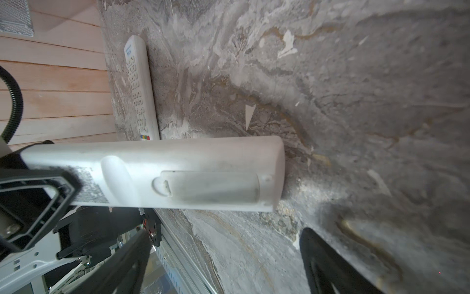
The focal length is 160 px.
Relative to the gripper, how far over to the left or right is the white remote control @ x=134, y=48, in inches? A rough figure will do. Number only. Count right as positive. -5
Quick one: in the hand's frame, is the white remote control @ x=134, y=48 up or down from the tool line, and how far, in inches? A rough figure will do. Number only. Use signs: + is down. -4
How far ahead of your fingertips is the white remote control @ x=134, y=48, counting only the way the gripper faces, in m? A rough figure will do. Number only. 0.20
